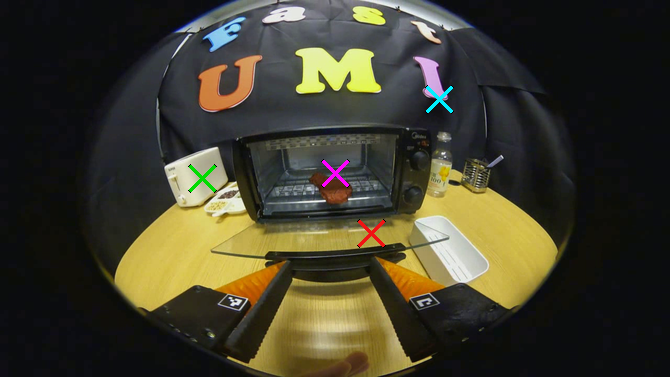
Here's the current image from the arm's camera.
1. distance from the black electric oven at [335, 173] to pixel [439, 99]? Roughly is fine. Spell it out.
sixty-three centimetres
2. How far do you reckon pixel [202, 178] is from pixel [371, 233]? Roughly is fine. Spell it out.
forty-seven centimetres
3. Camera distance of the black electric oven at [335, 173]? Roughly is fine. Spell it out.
forty-three centimetres
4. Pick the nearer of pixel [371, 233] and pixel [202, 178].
pixel [371, 233]
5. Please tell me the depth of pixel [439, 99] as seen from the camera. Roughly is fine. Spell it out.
fifty-two centimetres
